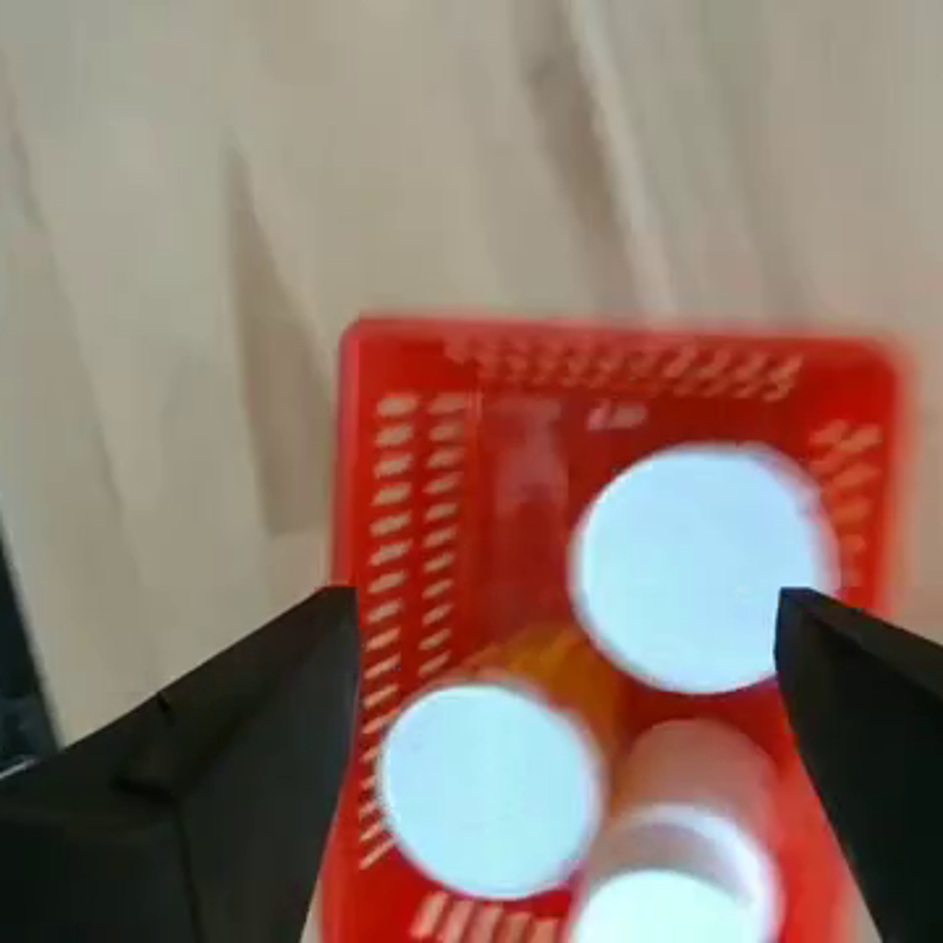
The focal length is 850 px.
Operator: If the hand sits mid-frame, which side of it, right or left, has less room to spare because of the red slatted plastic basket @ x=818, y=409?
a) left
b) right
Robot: b)
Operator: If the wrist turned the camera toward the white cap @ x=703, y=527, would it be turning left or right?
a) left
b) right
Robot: b)
